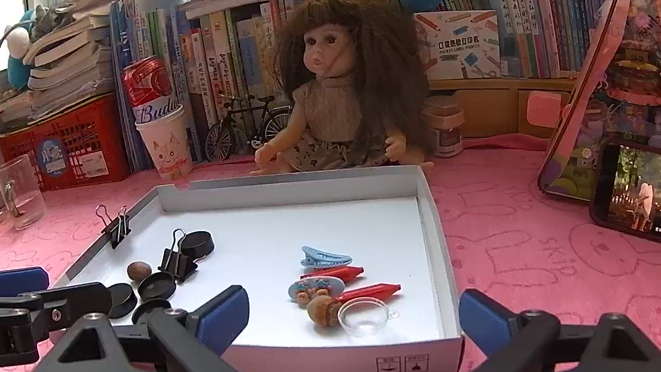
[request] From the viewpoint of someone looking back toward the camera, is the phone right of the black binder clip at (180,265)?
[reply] No
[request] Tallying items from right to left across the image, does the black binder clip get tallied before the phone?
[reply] No
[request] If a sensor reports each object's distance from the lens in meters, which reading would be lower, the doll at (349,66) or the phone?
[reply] The phone
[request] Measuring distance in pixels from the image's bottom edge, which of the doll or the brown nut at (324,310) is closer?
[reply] The brown nut
